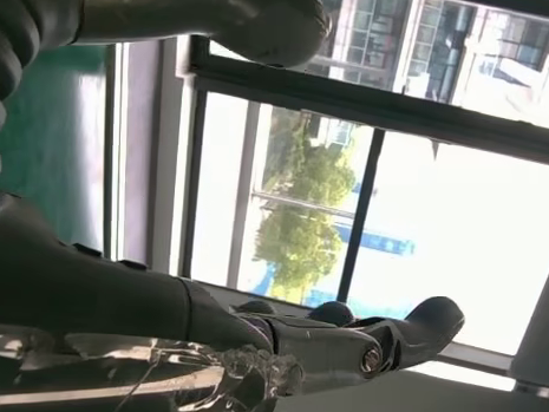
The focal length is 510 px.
1. Find the depth of the spot at pixel (430, 124). (Unit: m) Return JSON.
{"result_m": 2.74}
2. Please report the distance between the lens and the spot at pixel (503, 405). (Unit: m) Return JSON.
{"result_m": 3.06}
3. From the camera, how far is the spot at pixel (422, 411), in m? Return JSON.
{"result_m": 3.14}
4. quick q: the spot at pixel (524, 289) under 1.4 meters from the cam? Return JSON.
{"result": false}
5. Checking: how far is the spot at pixel (471, 377) from my camera right now, in m? Return JSON.
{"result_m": 3.09}
